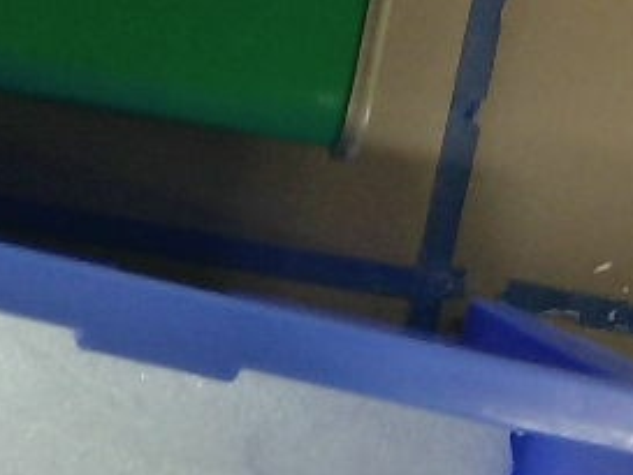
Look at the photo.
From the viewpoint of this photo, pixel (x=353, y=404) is 30.3 cm away.
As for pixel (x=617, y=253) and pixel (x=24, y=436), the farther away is pixel (x=617, y=253).
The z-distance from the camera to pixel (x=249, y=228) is 32.8 cm.
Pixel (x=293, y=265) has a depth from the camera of 33.0 cm.
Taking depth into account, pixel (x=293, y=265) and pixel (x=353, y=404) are 5.0 cm apart.
